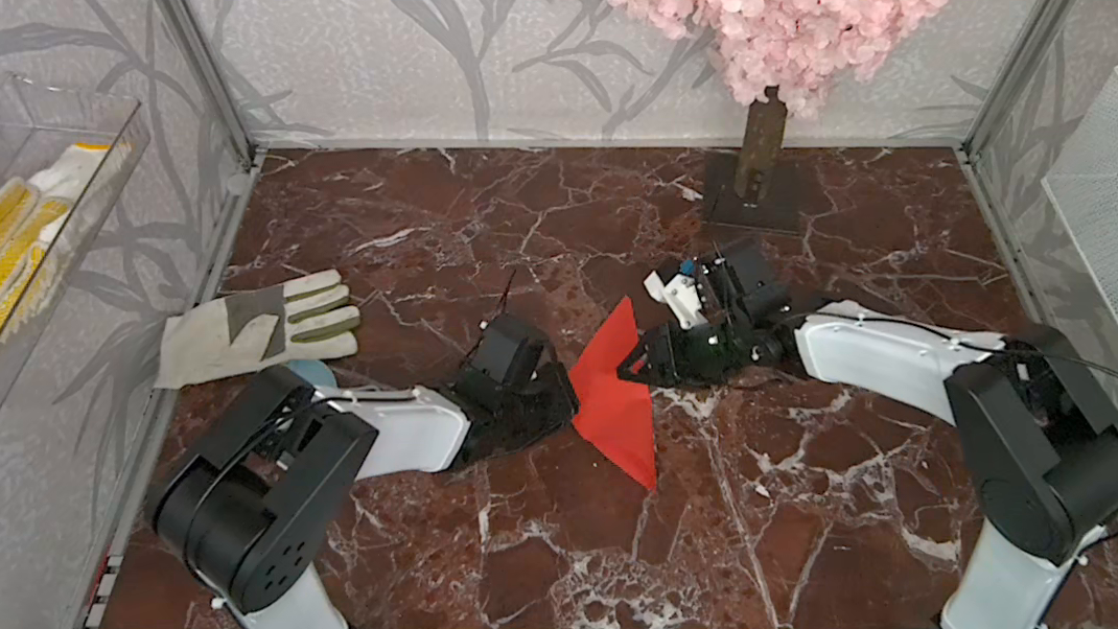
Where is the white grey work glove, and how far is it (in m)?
(310, 318), 1.019 m
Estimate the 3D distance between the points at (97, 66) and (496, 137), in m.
0.568
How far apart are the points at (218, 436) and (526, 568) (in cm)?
45.1
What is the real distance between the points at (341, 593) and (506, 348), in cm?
33.5
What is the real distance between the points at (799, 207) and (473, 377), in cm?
61.4
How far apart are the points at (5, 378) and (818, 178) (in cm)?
103.2
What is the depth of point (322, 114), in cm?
123.2
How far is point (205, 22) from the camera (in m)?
1.087
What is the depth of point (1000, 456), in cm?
49.2
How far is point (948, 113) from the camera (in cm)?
124.1
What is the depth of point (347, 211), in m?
1.159
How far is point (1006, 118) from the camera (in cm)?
119.3
